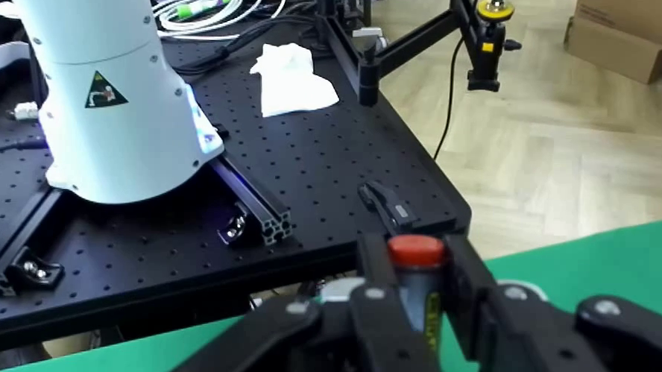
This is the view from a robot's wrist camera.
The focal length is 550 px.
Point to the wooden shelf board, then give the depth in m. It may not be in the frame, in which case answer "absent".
absent
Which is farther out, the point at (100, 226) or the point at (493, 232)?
the point at (493, 232)
